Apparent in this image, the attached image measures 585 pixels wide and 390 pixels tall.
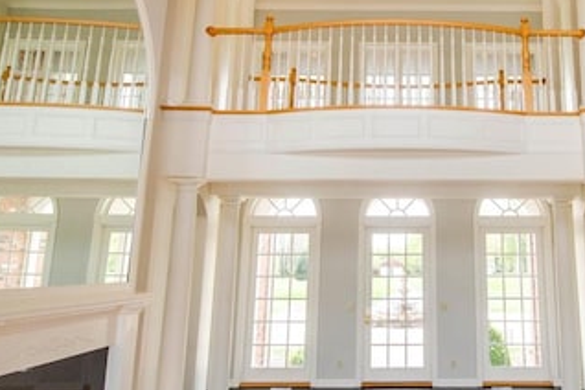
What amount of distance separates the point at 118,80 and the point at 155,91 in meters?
0.43

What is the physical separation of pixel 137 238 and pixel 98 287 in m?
0.48

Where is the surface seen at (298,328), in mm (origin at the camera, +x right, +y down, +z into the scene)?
(163, 1795, 7439)

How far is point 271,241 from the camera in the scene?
7685 millimetres

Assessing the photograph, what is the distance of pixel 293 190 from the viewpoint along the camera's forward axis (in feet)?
17.3

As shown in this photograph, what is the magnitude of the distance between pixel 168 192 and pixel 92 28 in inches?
78.2

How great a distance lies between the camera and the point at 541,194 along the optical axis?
16.5 feet

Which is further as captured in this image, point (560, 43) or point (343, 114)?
point (560, 43)

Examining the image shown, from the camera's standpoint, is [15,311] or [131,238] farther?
[131,238]

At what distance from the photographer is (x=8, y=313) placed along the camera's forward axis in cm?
260

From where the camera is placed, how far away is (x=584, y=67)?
4.56m

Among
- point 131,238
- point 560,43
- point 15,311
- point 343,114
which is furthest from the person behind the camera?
point 560,43

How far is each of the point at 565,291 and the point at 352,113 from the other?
3.42 m

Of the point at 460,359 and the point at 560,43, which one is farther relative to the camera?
the point at 460,359

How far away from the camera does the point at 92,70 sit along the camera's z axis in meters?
3.35

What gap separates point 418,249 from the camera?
7321 mm

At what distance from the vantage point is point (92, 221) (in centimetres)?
329

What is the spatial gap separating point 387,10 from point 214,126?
4.05m

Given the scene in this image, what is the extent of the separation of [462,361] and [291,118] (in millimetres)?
4367

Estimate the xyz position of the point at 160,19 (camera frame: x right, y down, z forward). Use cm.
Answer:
(-94, -133, 411)

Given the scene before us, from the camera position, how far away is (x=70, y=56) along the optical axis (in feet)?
10.1

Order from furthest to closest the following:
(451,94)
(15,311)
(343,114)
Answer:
(451,94) > (343,114) > (15,311)

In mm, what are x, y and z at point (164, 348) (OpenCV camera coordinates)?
(-998, 1263, 4832)
